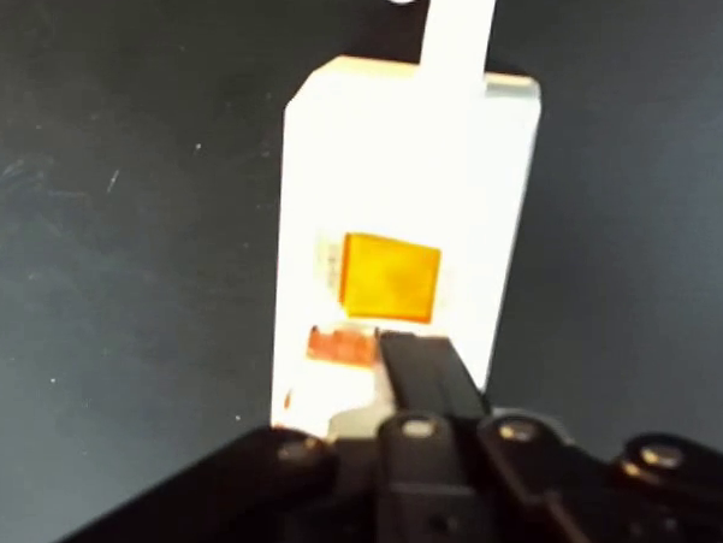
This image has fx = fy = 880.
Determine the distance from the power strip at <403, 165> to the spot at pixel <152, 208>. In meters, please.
0.089

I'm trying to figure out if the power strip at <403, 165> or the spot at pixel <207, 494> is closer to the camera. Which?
spot at pixel <207, 494>

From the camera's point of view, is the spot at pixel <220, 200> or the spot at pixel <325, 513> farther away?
spot at pixel <220, 200>

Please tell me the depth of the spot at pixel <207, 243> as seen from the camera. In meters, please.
0.251

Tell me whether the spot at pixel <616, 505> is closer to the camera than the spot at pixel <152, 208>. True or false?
true

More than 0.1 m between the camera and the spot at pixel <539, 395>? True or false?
true

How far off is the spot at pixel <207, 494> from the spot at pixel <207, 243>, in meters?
0.150

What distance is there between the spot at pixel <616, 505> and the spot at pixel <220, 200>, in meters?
0.161

